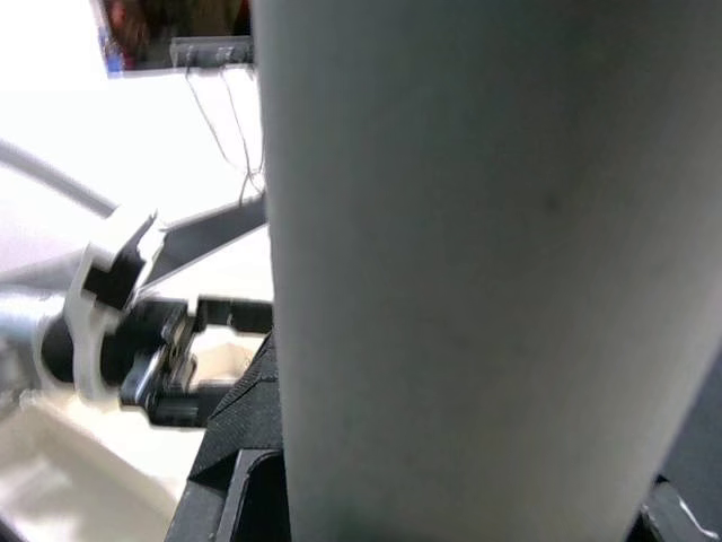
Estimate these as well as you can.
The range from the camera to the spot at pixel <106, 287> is 24.2 cm.
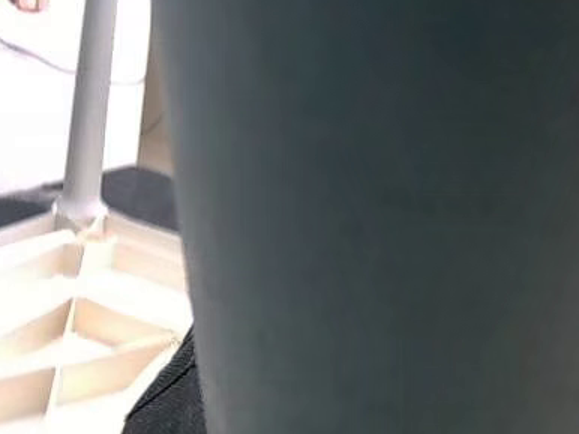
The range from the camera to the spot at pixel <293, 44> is 4.3 cm.
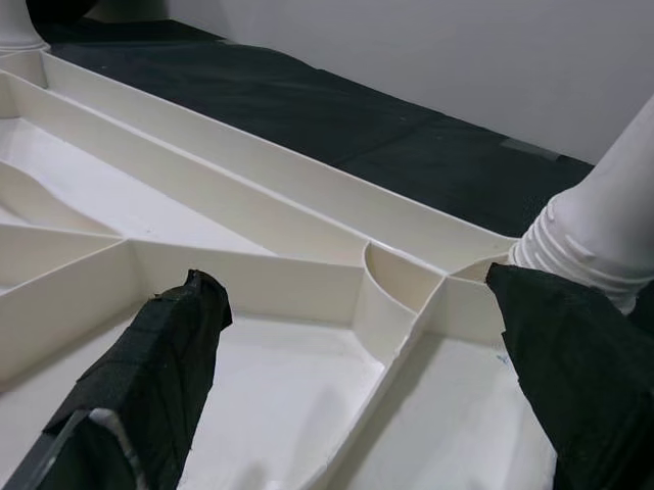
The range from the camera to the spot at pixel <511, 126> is 49.1 cm.
